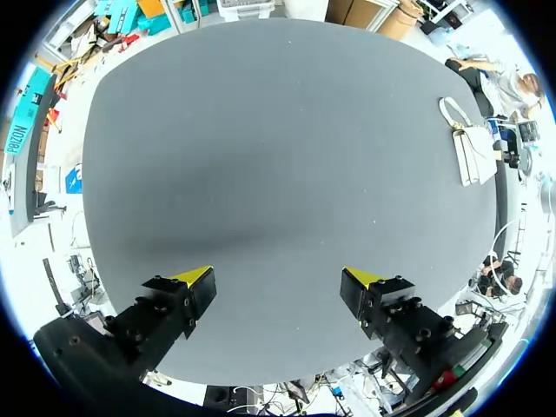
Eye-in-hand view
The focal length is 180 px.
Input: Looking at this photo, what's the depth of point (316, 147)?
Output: 0.228 m from the camera.
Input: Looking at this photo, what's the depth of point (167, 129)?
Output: 0.208 m from the camera.
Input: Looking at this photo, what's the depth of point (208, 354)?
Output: 0.227 m from the camera.
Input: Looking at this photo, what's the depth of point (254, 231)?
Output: 0.225 m from the camera.
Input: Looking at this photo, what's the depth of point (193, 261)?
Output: 0.219 m from the camera.
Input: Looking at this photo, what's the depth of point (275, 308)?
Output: 0.233 m from the camera.
